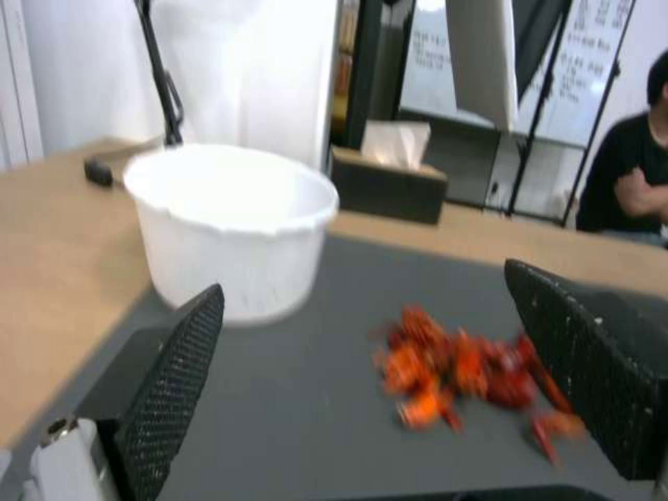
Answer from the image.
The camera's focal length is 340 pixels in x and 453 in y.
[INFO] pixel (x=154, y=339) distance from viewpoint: 8.4 cm
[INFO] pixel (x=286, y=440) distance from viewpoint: 25.6 cm
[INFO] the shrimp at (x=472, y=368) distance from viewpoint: 32.6 cm
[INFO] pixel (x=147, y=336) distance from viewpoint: 8.6 cm
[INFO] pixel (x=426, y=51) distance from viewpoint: 234.1 cm
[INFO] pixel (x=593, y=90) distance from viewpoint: 254.5 cm
